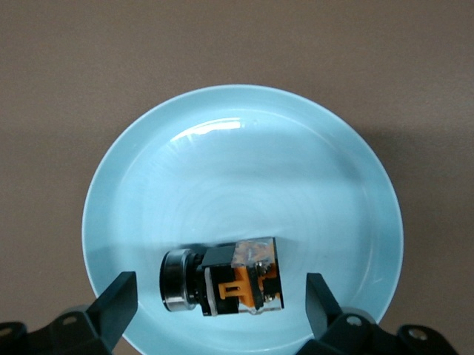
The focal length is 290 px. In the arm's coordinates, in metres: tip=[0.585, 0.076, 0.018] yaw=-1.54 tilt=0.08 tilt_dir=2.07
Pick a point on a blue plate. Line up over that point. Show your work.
Blue plate: at (229, 163)
Where the gripper would land: (221, 289)
Offset right in the image ≈ 0.005 m
Offset up in the image ≈ 0.071 m
Image right, in the arm's axes = (cos(yaw), sin(yaw)) = (cos(-1.54), sin(-1.54)) = (0.031, -1.000)
Image up, in the arm's axes = (-sin(yaw), cos(yaw)) = (1.000, 0.031)
Move = offset right × image right + offset up × image up = 0.005 × (0.031, -1.000) + 0.071 × (1.000, 0.031) = (0.071, -0.003) m
New position = tip + move = (0.585, 0.076) + (0.071, -0.003) = (0.656, 0.073) m
Distance to move = √(0.071² + (-0.003)²) = 0.071 m
Lined up to begin with (within 0.02 m)? 0.071 ≥ 0.02, so no
